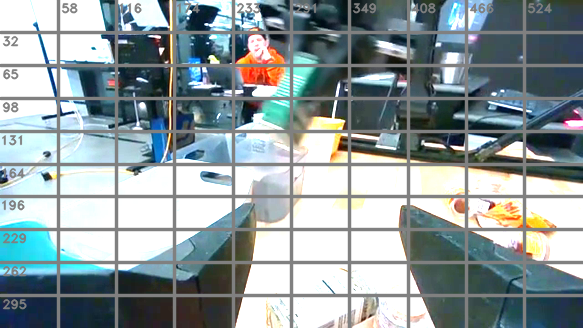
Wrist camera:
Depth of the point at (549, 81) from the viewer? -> Approximately 1396 millimetres
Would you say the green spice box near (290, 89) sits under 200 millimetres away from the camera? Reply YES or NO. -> NO
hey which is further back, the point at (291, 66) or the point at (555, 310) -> The point at (291, 66)
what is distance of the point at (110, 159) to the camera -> Approximately 2900 millimetres
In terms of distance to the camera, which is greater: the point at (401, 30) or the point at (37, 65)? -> The point at (37, 65)
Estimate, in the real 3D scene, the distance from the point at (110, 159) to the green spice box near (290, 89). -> Approximately 3190 millimetres
